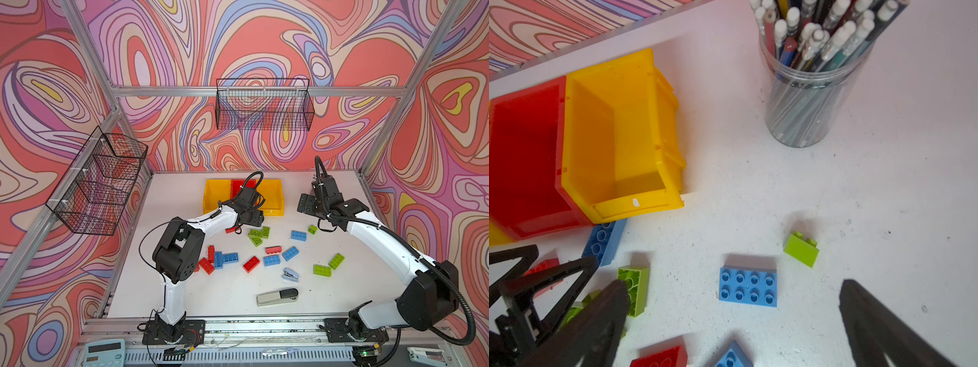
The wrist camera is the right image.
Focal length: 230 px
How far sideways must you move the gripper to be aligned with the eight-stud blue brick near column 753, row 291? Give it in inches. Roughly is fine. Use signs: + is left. -1
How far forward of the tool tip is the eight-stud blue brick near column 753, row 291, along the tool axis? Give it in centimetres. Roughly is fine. 10
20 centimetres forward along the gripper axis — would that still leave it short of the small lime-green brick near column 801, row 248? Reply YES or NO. NO
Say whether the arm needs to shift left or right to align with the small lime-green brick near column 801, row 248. right
